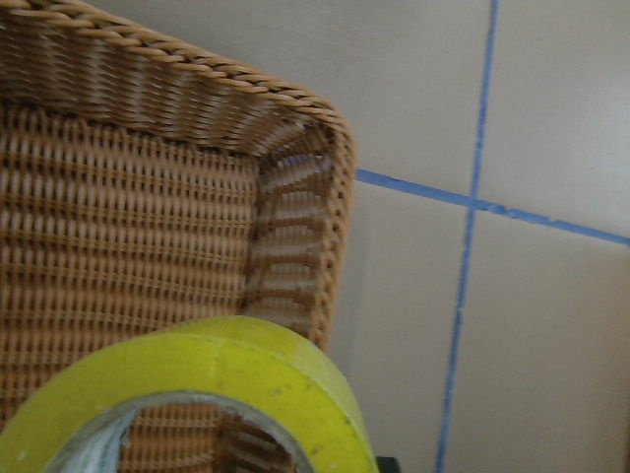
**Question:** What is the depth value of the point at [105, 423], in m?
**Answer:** Approx. 0.118 metres.

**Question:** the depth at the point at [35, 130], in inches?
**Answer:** Approx. 9.8 inches.

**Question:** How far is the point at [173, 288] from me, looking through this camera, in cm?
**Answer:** Approx. 29.0 centimetres.

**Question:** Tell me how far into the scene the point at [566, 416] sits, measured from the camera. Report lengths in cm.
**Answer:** Approx. 54.0 centimetres.

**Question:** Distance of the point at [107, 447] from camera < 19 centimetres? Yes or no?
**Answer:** Yes.

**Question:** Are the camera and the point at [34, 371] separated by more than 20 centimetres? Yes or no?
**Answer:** Yes.

